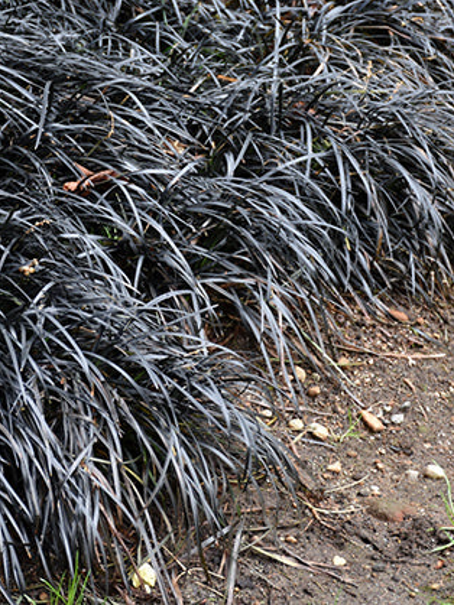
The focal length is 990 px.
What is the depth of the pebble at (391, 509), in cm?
239.6
